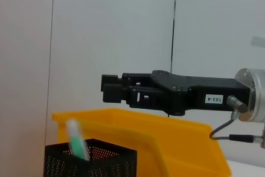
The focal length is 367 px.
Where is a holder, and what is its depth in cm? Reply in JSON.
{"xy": [89, 174], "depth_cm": 34.0}
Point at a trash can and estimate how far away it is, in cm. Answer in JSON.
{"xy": [179, 155], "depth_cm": 53.4}
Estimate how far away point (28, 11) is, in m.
0.56
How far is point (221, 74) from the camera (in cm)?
83.3
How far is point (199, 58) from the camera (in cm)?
86.3
